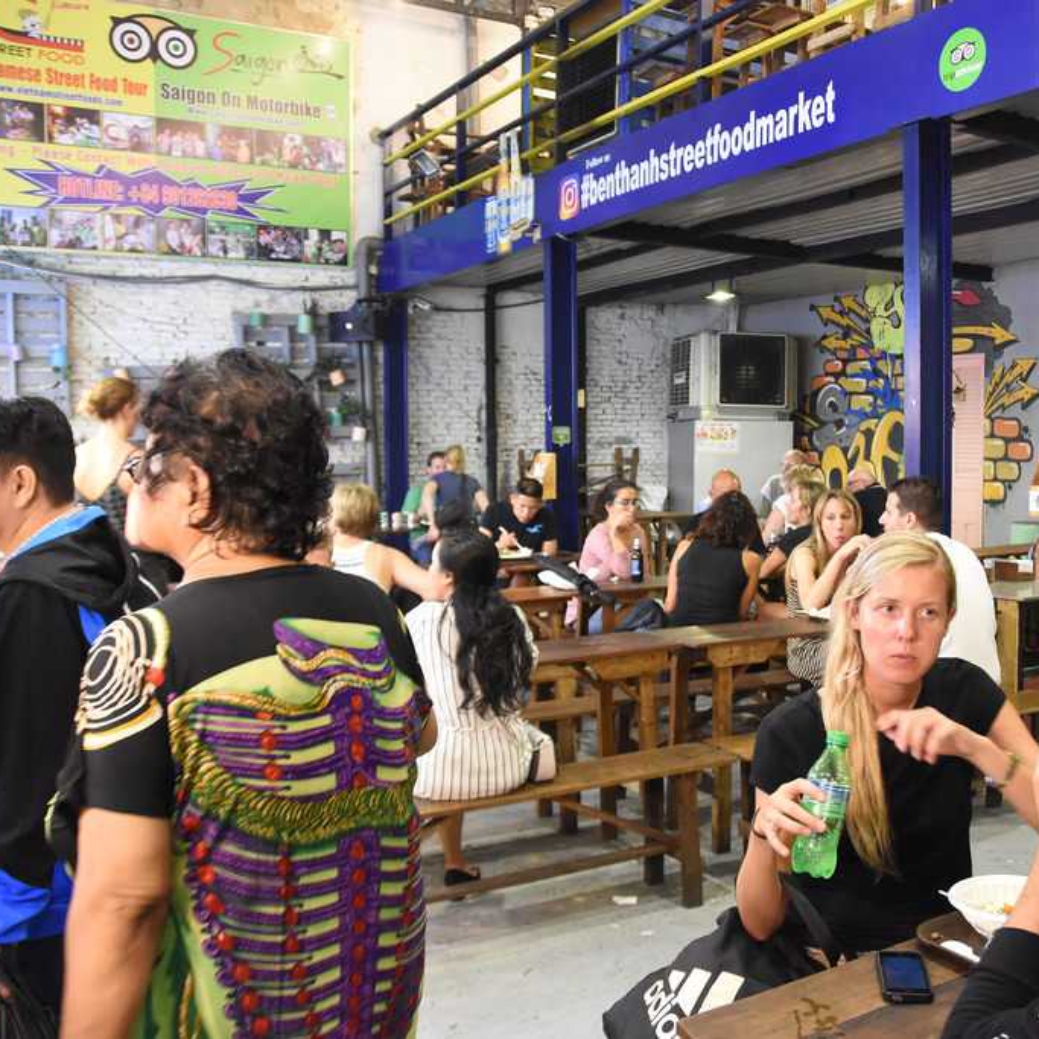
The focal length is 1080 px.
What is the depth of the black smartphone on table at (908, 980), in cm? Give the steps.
Opposite edges: (877, 976), (930, 976)
Actual size: about 8.5 cm
Size in pixels = 930 - 877 = 53 px
Depth = focal length * actual size / size in pixels = 1080 * 8.5 / 53 = 173.2 cm
